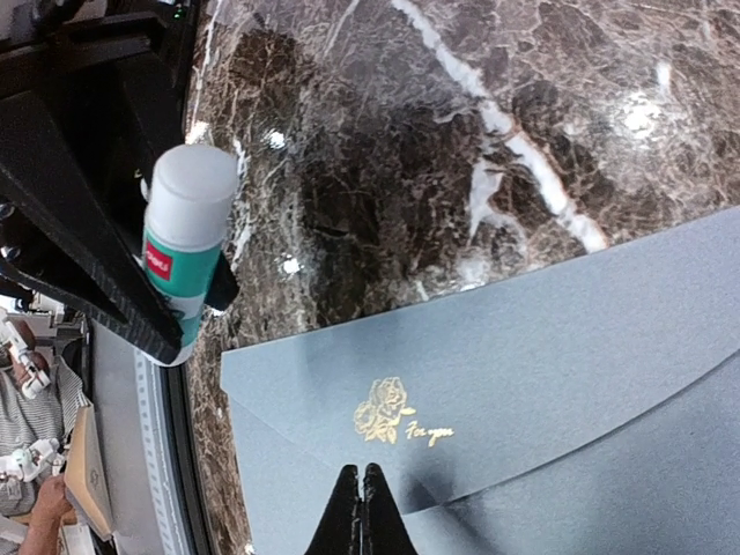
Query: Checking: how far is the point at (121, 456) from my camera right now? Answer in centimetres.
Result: 36.9
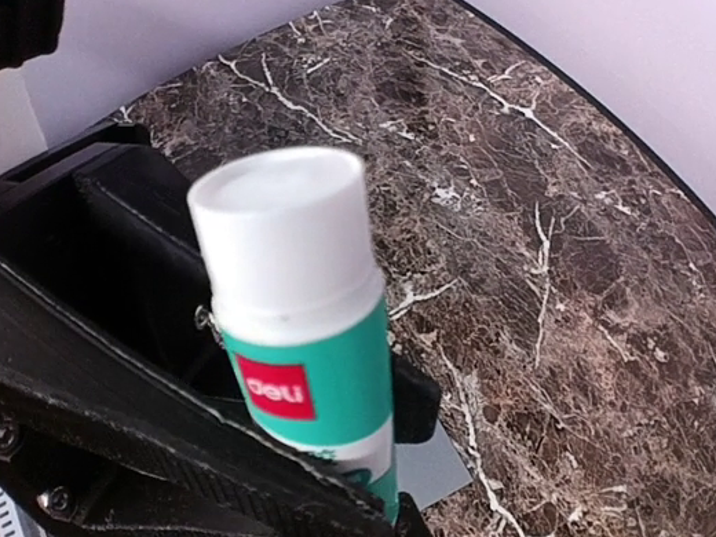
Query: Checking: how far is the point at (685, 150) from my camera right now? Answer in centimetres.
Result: 44.4
